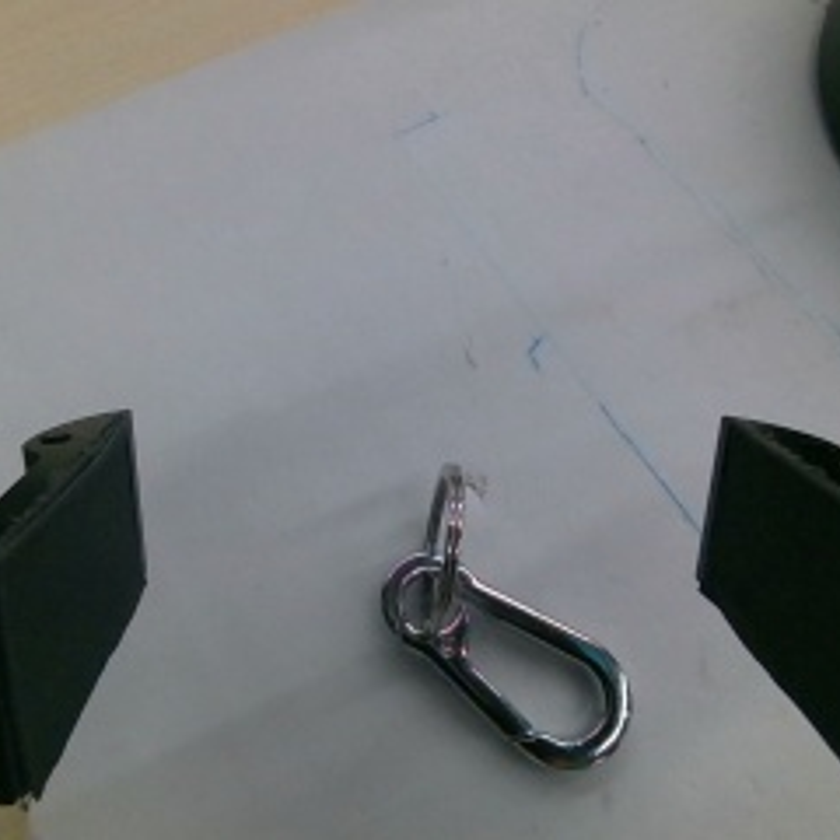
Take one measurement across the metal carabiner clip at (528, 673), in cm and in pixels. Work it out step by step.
True size ≈ 4.8 cm
Endpoints: (425, 547), (600, 761)
Apparent size = √((600 − 425)² + (761 − 547)²) = 276 px
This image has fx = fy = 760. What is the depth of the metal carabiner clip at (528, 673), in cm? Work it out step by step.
Distance = focal length × true size / apparent size = 760 × 4.8 / 276 = 13.2 cm
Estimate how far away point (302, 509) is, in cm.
15.4
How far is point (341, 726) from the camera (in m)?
0.137
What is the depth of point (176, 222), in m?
0.183
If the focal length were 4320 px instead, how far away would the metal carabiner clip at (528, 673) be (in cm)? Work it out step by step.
Distance = focal length × true size / apparent size = 4320 × 4.8 / 276 = 75.1 cm
